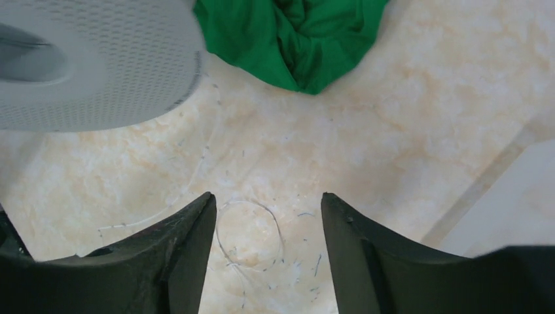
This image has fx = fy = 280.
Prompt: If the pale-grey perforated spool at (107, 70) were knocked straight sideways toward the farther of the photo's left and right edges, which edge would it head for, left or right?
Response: Right

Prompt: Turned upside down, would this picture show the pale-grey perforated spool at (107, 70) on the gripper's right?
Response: Yes

